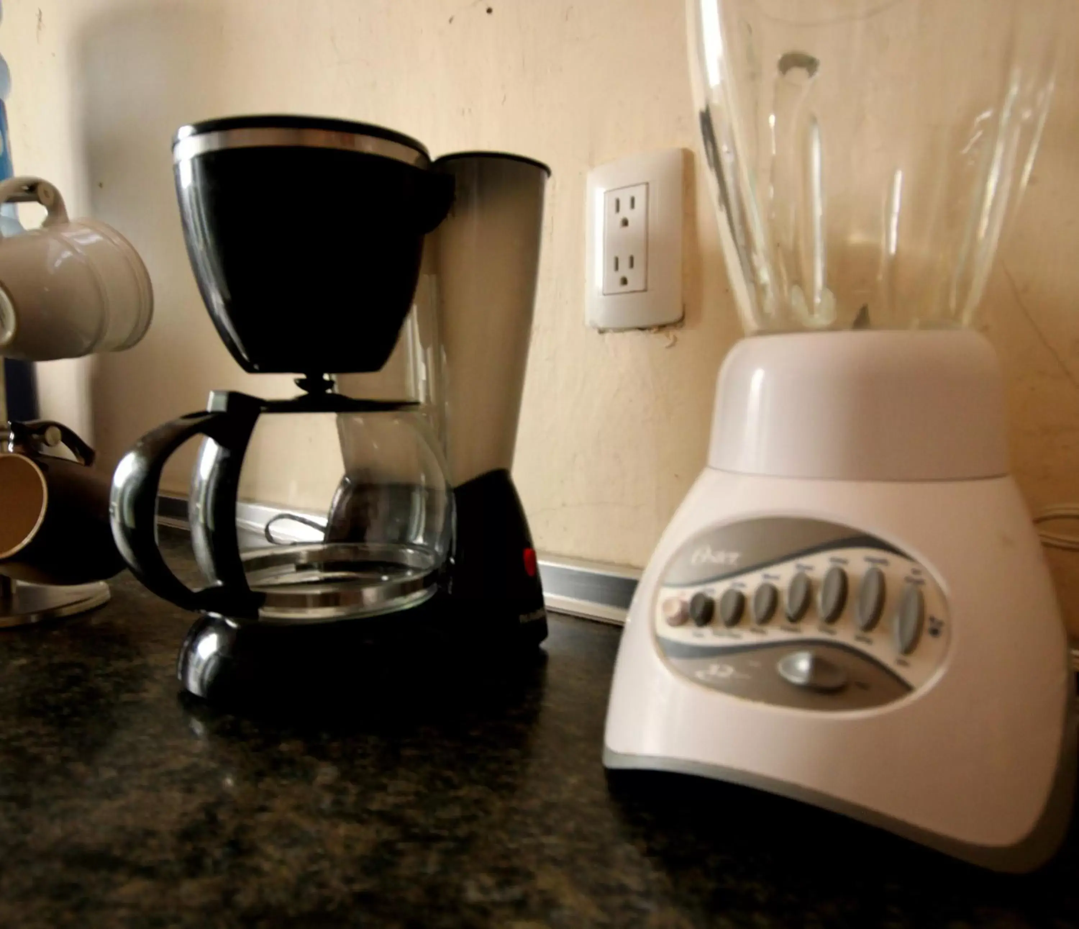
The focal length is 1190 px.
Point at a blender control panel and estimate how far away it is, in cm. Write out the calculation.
Location: (800, 615)
Edges: (655, 598), (948, 632)
Size in the image = √((948 − 655)² + (632 − 598)²) = 295 px
Actual size ≈ 12.2 cm
Depth = focal length × actual size / size in the image = 1190 × 12.2 / 295 = 49.2 cm
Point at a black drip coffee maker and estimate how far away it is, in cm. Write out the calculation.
Location: (366, 415)
Edges: (323, 686), (366, 125)
Size in the image = √((366 − 323)² + (686 − 125)²) = 563 px
Actual size ≈ 30.3 cm
Depth = focal length × actual size / size in the image = 1190 × 30.3 / 563 = 64.0 cm
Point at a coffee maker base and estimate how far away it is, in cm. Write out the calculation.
Location: (351, 655)
Edges: (176, 671), (545, 632)
Size in the image = √((545 − 176)² + (671 − 632)²) = 371 px
Actual size ≈ 19.3 cm
Depth = focal length × actual size / size in the image = 1190 × 19.3 / 371 = 61.9 cm
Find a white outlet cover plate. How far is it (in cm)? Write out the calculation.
Location: (656, 248)
Edges: (630, 328), (647, 153)
Size in the image = √((647 − 630)² + (328 − 153)²) = 176 px
Actual size ≈ 10.9 cm
Depth = focal length × actual size / size in the image = 1190 × 10.9 / 176 = 73.7 cm
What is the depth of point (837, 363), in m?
0.507
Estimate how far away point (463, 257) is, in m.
0.683
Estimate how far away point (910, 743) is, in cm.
46.7
